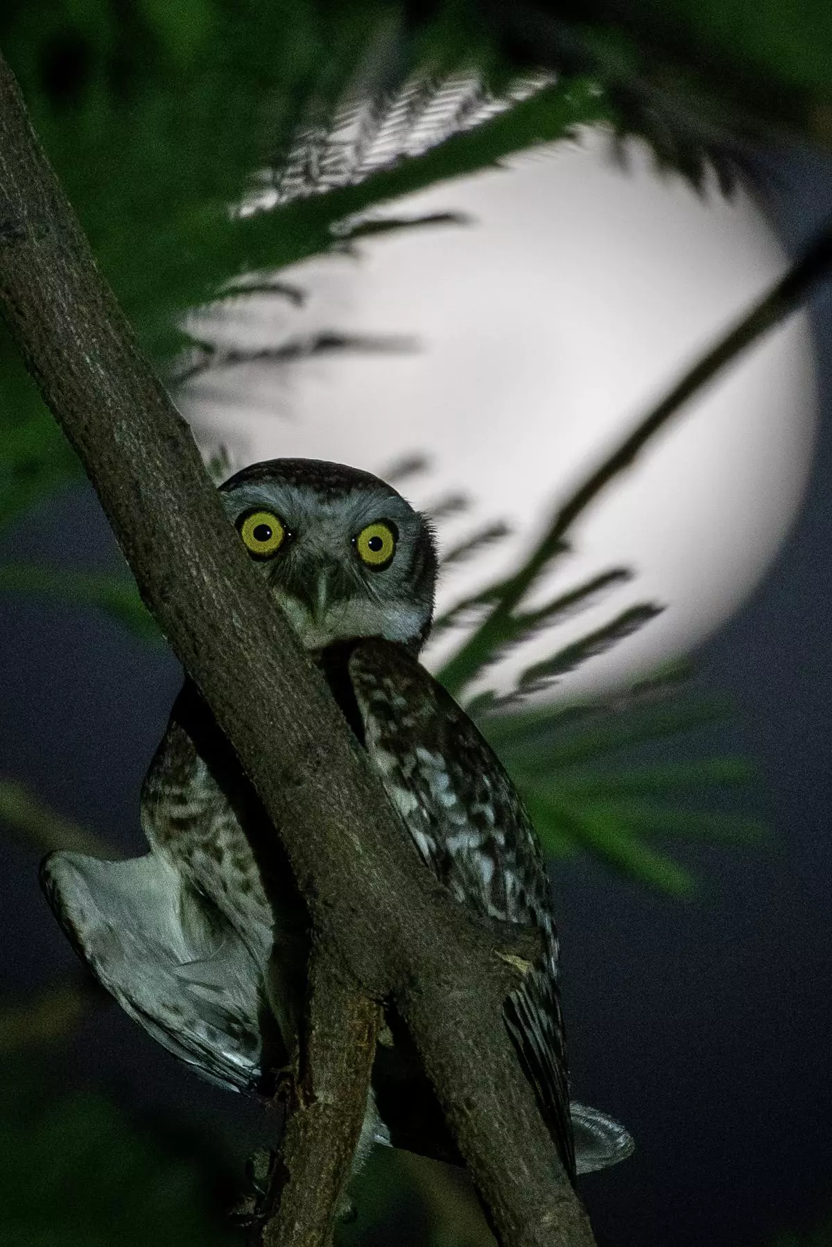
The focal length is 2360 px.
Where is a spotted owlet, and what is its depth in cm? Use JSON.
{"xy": [247, 903], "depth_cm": 60.1}
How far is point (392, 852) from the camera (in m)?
0.458
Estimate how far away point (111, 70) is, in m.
0.516
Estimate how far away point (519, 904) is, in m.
0.614
